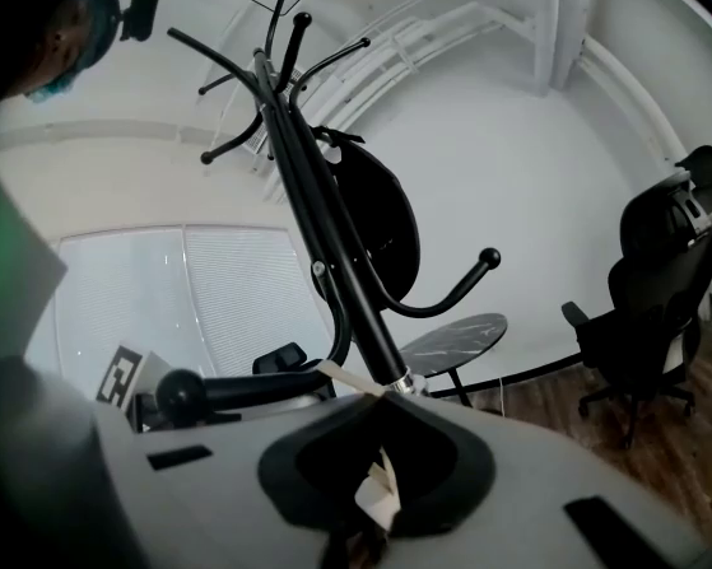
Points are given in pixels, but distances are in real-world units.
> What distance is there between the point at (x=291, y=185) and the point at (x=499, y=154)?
5.4 feet.
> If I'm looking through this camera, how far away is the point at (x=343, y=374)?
0.4 feet.
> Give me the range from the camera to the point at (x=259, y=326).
5.0 feet.
